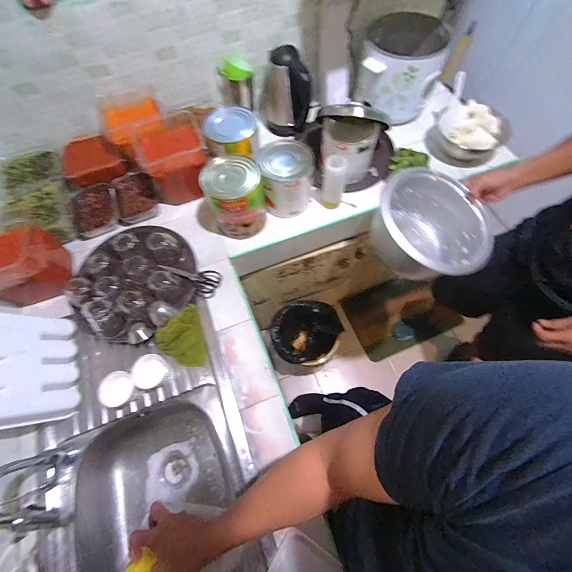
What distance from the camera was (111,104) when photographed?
34.69 inches

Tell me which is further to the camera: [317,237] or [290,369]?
[290,369]

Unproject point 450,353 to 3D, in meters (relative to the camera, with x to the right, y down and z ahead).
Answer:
(0.855, 0.352, 1.447)

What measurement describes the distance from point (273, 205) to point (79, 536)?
89.7cm

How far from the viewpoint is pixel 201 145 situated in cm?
77.1

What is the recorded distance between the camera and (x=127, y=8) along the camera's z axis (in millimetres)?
724

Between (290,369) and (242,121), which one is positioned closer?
(242,121)

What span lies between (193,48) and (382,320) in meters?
1.420

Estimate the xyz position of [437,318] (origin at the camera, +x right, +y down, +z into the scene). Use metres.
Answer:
(0.786, 0.169, 1.440)

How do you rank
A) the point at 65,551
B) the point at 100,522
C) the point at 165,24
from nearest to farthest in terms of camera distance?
the point at 65,551 → the point at 100,522 → the point at 165,24

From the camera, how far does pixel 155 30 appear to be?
2.562 ft

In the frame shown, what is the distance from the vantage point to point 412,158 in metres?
0.836

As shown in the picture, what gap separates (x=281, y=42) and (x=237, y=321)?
89.5 centimetres

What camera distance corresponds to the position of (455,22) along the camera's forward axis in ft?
5.454

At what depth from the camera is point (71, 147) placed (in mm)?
907

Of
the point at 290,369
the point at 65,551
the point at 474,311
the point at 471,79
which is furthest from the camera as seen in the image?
the point at 471,79

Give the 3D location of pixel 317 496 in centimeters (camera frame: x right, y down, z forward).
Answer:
(4.2, 28.0, 37.1)

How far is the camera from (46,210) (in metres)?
0.803

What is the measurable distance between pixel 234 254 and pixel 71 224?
1.633ft

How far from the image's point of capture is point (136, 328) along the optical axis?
2.279ft

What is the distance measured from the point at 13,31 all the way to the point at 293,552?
134.5cm

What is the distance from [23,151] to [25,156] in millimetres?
21

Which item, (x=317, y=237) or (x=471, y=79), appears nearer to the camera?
(x=317, y=237)
